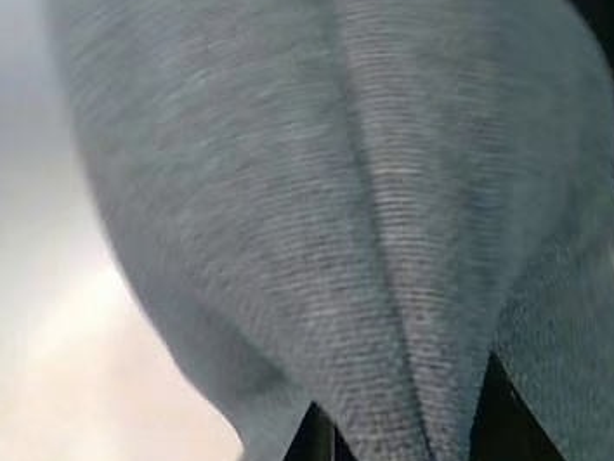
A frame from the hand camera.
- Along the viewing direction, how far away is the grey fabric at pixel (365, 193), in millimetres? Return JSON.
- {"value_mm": 80}
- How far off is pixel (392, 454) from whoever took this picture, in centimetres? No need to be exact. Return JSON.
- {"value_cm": 7}
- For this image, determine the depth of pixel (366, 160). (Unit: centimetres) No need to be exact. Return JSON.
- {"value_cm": 8}
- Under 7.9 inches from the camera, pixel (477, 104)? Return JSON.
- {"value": true}
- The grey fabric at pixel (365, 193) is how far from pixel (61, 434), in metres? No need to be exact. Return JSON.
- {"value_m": 0.53}
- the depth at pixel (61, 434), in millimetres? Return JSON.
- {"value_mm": 546}
